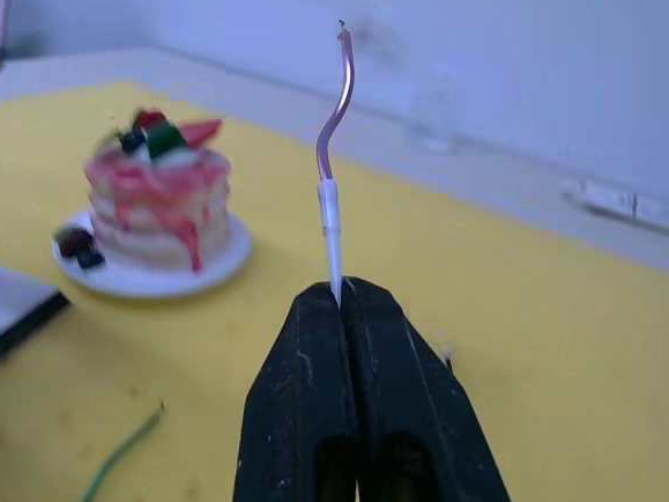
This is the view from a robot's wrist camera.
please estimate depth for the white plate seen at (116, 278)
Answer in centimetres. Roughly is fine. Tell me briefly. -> The depth of the white plate seen at (116, 278) is 25 cm.
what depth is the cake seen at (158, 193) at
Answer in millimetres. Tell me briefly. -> From the lens, the cake seen at (158, 193) is about 243 mm away.
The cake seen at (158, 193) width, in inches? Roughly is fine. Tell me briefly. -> The cake seen at (158, 193) is approximately 3 in in width.
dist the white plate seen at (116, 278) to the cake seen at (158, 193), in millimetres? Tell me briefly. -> Straight-line distance, the white plate seen at (116, 278) to the cake seen at (158, 193): 53 mm.
